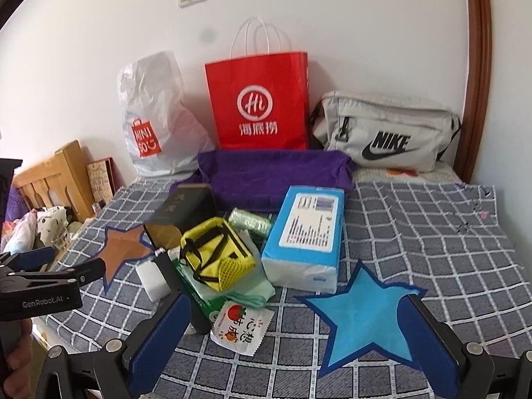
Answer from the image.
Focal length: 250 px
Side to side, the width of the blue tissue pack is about 9.0cm.
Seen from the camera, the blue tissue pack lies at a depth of 28.4cm.
